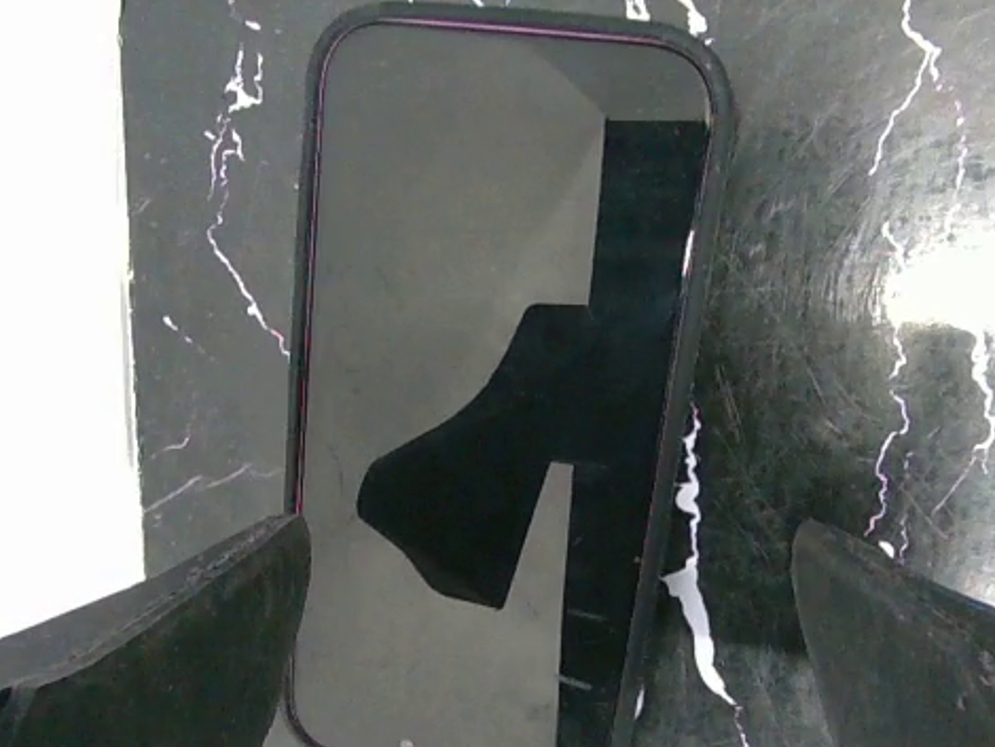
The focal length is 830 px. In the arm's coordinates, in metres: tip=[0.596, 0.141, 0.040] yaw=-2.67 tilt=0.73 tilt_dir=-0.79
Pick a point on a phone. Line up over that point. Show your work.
Phone: pixel (513, 168)
Spot straight below the gripper: (559, 529)
Offset right in the picture ≈ -0.007 m
Offset up in the picture ≈ 0.065 m
Picture right, in the arm's axes = (cos(yaw), sin(yaw)) = (cos(-2.67), sin(-2.67)) = (-0.891, -0.454)
Picture up, in the arm's axes = (-sin(yaw), cos(yaw)) = (0.454, -0.891)
Move = offset right × picture right + offset up × picture up = -0.007 × (-0.891, -0.454) + 0.065 × (0.454, -0.891) = (0.036, -0.055) m
New position = tip + move = (0.596, 0.141) + (0.036, -0.055) = (0.632, 0.086) m
Distance to move = √(0.036² + (-0.055)²) = 0.066 m
Lined up already (within 0.02 m)? 0.066 ≥ 0.02, so no
